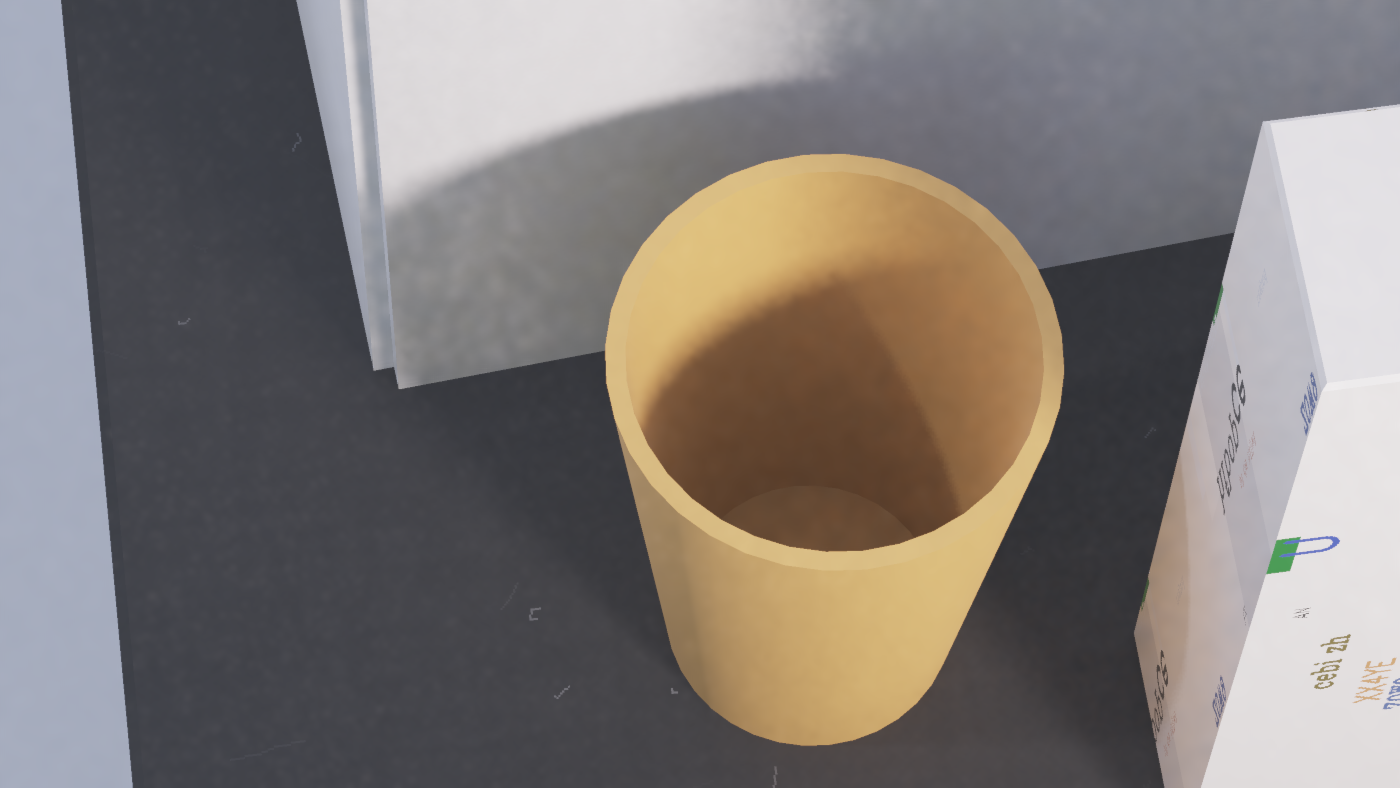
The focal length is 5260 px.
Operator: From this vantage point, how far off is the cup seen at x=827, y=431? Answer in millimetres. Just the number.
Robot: 863
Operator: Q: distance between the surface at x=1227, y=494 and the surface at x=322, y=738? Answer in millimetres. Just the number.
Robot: 173
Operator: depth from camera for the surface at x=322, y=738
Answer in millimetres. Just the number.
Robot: 863
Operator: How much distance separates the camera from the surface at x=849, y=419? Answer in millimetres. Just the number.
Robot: 859
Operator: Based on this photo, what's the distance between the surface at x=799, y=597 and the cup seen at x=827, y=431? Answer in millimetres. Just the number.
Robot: 83
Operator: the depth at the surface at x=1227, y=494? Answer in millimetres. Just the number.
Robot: 768
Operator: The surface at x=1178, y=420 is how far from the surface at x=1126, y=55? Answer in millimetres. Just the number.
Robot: 82
